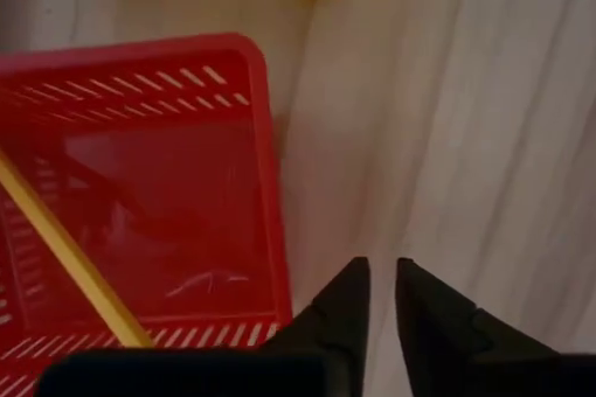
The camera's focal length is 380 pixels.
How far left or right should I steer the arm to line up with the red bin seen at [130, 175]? Left: 0.103 metres
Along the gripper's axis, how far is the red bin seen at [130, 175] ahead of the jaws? 0.056 metres
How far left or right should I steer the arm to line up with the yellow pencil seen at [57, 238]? Left: 0.105 metres
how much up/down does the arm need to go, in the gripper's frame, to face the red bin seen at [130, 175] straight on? Up: 0.017 metres
